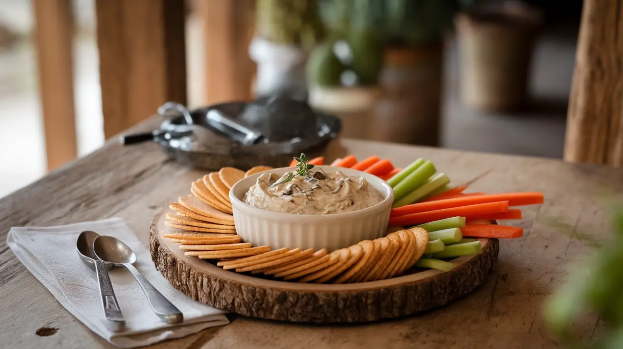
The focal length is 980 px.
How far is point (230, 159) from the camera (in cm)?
107.5
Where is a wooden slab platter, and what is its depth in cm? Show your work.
Position in the image: (316, 295)
Endpoints: (157, 268), (471, 290)
Size in pixels = √((471 − 157)² + (290 − 268)²) = 315 px
Actual size ≈ 23.9 cm
Depth = focal length × actual size / size in pixels = 980 × 23.9 / 315 = 74.4 cm
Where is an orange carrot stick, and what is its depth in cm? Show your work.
Position in the image: (471, 200)
Endpoints: (391, 210), (542, 195)
Size in pixels = √((542 − 391)² + (210 − 195)²) = 152 px
Actual size ≈ 13.2 cm
Depth = focal length × actual size / size in pixels = 980 × 13.2 / 152 = 85.1 cm
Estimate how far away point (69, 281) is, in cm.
80.0
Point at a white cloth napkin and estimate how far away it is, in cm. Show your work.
Position in the image: (85, 289)
Endpoints: (9, 233), (227, 323)
Size in pixels = √((227 − 9)² + (323 − 233)²) = 236 px
Actual size ≈ 19.3 cm
Depth = focal length × actual size / size in pixels = 980 × 19.3 / 236 = 80.1 cm
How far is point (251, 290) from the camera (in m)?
0.736
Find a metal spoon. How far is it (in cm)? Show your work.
Position in the image: (101, 279)
Endpoints: (82, 232), (121, 330)
Size in pixels = √((121 − 82)² + (330 − 232)²) = 105 px
Actual size ≈ 8.4 cm
Depth = focal length × actual size / size in pixels = 980 × 8.4 / 105 = 78.4 cm
